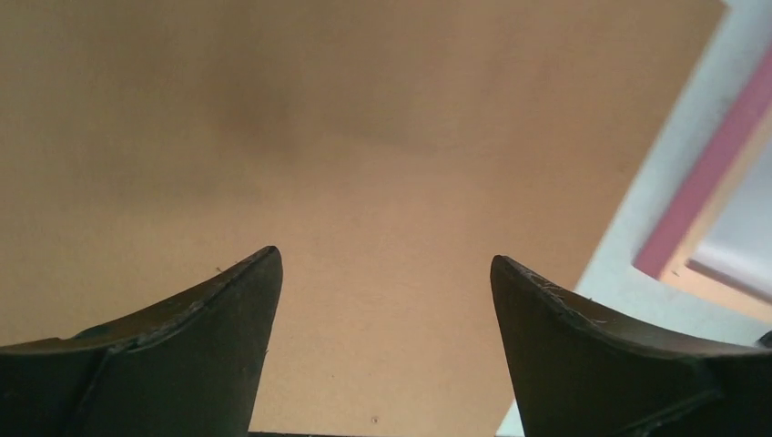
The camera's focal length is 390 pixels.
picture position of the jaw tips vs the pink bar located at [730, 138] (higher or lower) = lower
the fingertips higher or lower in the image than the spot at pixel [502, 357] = higher
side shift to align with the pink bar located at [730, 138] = right by 0.211 m
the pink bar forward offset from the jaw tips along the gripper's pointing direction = 0.107 m
